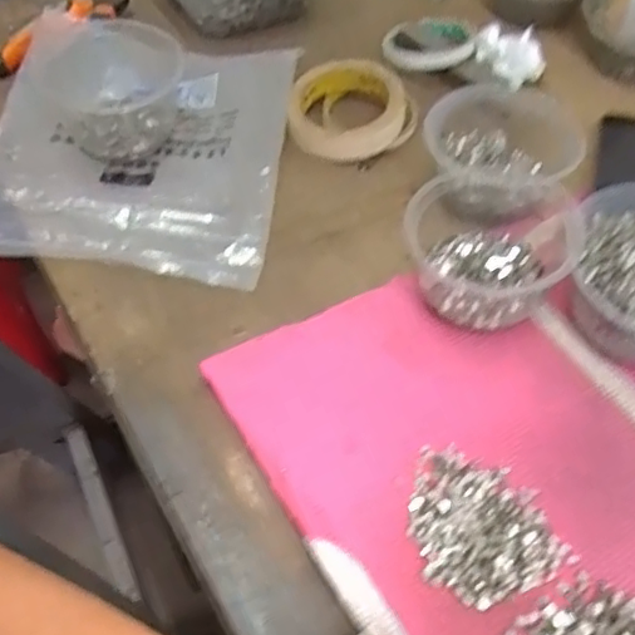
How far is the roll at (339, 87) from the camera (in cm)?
59.4
